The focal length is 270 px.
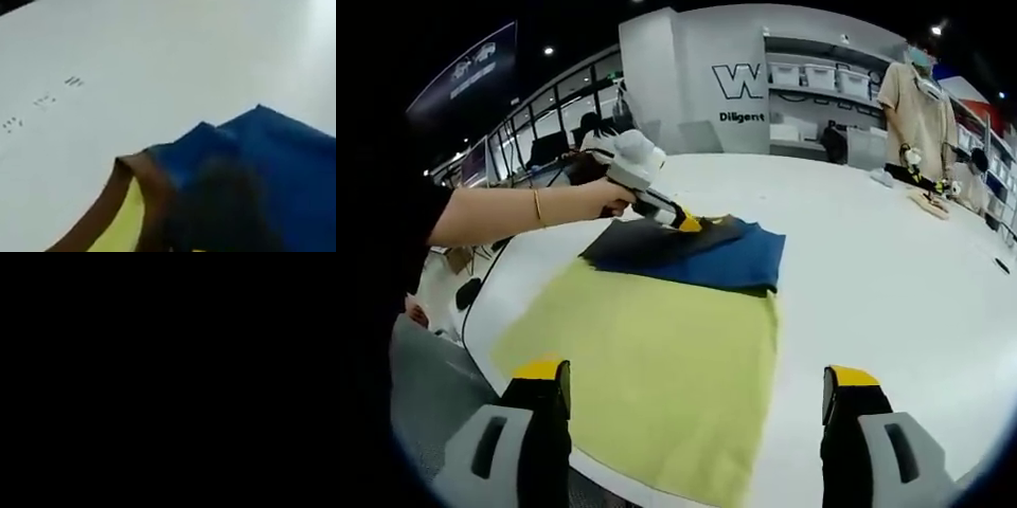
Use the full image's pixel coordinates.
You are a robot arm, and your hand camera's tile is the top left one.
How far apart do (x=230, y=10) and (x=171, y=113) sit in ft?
1.09

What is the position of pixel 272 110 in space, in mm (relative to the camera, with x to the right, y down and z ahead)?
(88, -13, 216)

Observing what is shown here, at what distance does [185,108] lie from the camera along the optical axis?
235mm

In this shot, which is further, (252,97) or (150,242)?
(252,97)

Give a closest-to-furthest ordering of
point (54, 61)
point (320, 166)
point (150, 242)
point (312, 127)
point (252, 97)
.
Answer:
point (150, 242) → point (320, 166) → point (312, 127) → point (252, 97) → point (54, 61)

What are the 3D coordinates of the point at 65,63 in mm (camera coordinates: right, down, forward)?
(-131, -80, 323)

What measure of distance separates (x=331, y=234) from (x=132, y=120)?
6.76 inches

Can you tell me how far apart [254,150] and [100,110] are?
0.14 metres

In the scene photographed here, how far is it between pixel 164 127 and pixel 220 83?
8.4 cm

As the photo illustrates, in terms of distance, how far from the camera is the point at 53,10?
572mm

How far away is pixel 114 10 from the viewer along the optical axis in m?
0.50

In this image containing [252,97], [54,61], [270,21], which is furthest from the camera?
[270,21]

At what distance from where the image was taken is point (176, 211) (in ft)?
0.49

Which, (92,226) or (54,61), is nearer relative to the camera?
(92,226)

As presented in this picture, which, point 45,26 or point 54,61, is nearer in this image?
point 54,61

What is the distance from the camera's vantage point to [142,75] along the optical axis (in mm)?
285

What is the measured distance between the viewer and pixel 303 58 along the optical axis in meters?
0.31

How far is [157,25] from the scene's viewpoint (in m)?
0.41

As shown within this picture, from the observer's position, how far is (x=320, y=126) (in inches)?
8.17

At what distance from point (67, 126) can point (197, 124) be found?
11.2 cm

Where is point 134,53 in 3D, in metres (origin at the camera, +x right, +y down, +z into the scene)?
(-0.042, -0.091, 0.328)

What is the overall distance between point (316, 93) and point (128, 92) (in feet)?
0.62

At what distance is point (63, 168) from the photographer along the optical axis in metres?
0.19
